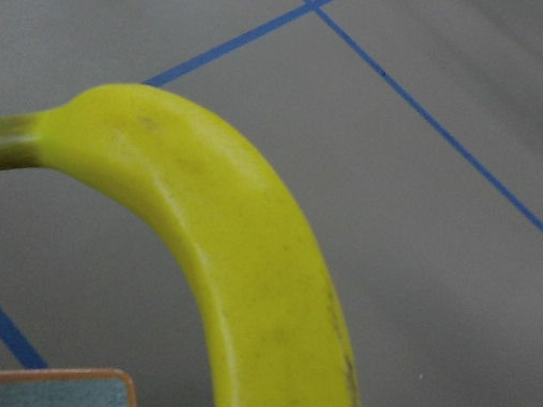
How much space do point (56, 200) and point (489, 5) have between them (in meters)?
0.582

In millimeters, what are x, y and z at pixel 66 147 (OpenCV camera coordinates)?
(-54, -15, 129)

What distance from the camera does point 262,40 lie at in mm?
462

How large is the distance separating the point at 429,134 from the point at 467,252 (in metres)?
0.121

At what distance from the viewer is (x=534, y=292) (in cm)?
44.3

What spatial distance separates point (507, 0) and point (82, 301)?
65.1cm

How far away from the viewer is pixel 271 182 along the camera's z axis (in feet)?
0.392

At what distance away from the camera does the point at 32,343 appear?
0.282 meters

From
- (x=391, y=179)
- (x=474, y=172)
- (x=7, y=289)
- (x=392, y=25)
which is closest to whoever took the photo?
(x=7, y=289)

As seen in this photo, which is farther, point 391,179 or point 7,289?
point 391,179

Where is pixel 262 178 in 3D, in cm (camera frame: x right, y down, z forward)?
(-0.2, -0.6, 11.8)

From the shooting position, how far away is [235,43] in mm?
447

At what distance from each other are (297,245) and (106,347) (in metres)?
0.226

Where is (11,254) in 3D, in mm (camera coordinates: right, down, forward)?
(-158, 31, 298)

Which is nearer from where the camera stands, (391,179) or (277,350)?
(277,350)

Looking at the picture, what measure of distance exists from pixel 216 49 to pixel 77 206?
194mm

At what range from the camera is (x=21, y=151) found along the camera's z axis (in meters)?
0.136

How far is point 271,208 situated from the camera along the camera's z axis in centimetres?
11.3

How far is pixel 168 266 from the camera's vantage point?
0.332 m

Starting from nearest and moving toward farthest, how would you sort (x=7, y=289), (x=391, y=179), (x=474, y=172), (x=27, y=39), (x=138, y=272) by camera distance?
(x=7, y=289)
(x=138, y=272)
(x=27, y=39)
(x=391, y=179)
(x=474, y=172)

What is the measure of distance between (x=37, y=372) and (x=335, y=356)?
0.175 m

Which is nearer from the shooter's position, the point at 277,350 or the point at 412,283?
the point at 277,350

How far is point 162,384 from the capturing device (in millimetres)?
298
